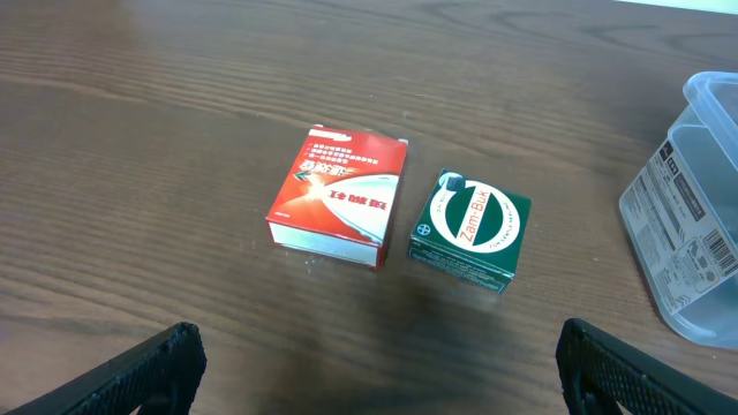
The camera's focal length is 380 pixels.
Input: If the image were rotated by four quarter turns, would the container near (680, 196) sit on the left or right?
Output: right
Input: Would tapping the container near (680, 196) from the right move it closer to the middle of the image?
Output: yes
